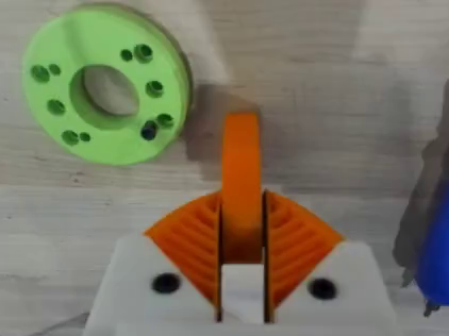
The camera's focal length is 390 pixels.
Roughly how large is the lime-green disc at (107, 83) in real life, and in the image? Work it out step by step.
Actual size ≈ 8.8 cm
Edges: (54, 137), (161, 30)
Apparent size = √((161 − 54)² + (137 − 30)²) = 151 px
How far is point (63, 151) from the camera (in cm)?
25.6
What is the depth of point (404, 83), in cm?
22.6
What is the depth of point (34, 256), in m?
0.310
